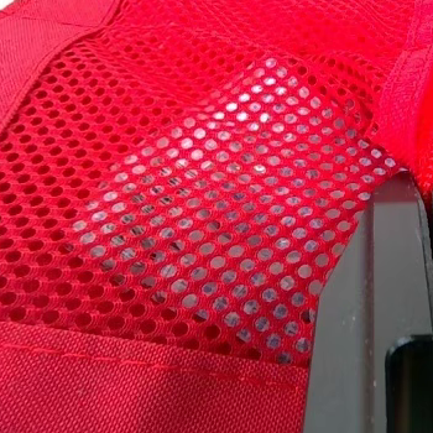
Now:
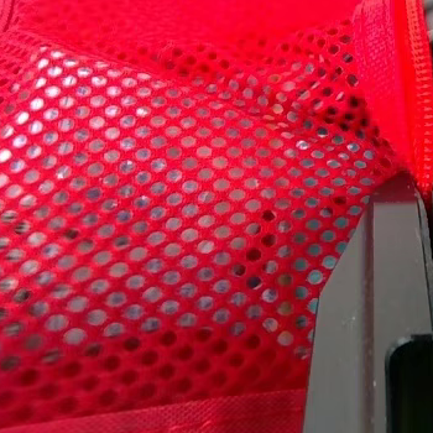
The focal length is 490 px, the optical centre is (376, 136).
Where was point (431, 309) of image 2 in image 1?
on the gripper
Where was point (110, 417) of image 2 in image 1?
on the gripper
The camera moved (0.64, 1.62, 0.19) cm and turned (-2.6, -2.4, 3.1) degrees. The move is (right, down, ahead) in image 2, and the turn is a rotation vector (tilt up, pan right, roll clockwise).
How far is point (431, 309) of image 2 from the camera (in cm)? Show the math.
Same point in image 1: it moves with the camera, so can't triangulate
Depth by eye ≈ 6.1 cm
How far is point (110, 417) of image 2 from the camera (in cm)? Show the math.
Same point in image 1: it moves with the camera, so can't triangulate
Depth by eye ≈ 7.6 cm
